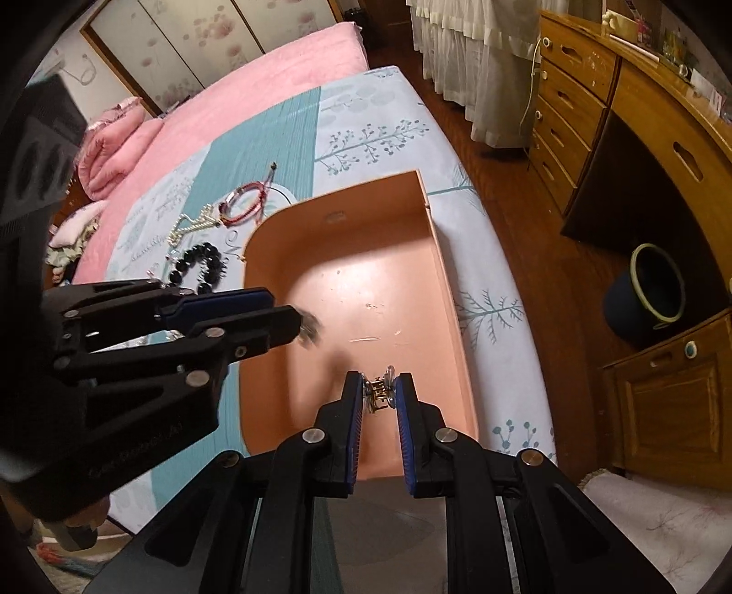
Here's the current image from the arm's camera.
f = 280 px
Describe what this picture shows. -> A black gripper holds a small shiny metallic item over a peach-coloured plastic bin, with another black gripper at the left and some beaded jewellery lying nearby on a patterned cloth.
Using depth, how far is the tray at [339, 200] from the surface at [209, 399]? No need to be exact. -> 6 in
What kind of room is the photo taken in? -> It is taken in what looks like a bedroom, with pink bedding and wooden furniture.
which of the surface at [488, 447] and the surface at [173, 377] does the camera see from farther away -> The surface at [488, 447]
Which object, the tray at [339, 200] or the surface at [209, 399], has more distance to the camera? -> The tray at [339, 200]
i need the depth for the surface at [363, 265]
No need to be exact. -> 8 in
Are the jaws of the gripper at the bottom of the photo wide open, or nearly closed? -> Nearly closed, around a small shiny object
